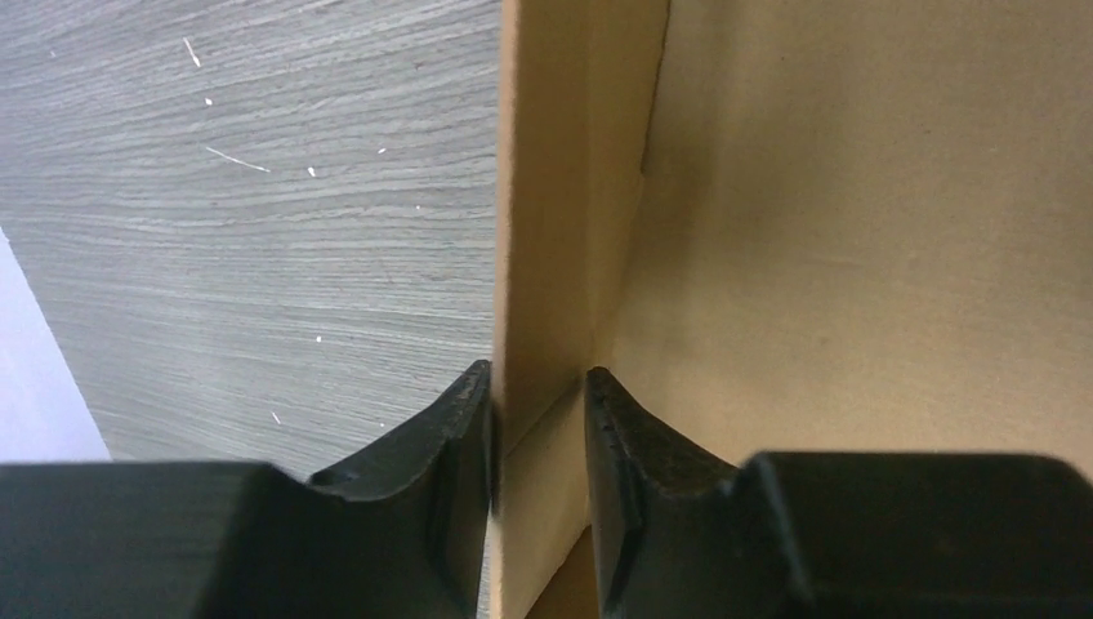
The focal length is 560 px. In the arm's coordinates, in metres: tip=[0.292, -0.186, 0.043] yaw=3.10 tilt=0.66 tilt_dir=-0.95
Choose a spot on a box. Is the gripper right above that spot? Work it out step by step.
Box: pixel (794, 181)
Where the gripper would land: (581, 337)
Error right in the image ≈ 0.056 m
Error up in the image ≈ 0.052 m
Image right, in the arm's axes = (cos(yaw), sin(yaw)) = (cos(3.10), sin(3.10)) = (-0.999, 0.042)
Image up, in the arm's axes = (-sin(yaw), cos(yaw)) = (-0.042, -0.999)
Move = error right · image right + error up · image up = 0.056 · (-0.999, 0.042) + 0.052 · (-0.042, -0.999) = (-0.058, -0.050) m
Target = tip + move = (0.292, -0.186) + (-0.058, -0.050) = (0.234, -0.236) m
Length of the move = √((-0.058)² + (-0.050)²) = 0.077 m
Lined up (within 0.02 m)? 0.077 ≥ 0.02, so no
